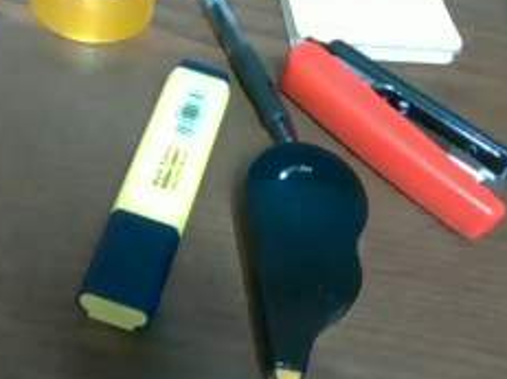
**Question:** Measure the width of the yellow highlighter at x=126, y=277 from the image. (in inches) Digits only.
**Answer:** 0.9

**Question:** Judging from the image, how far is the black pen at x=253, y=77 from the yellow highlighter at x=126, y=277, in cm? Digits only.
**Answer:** 11.3

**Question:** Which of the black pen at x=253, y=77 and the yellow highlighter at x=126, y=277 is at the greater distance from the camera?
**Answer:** black pen

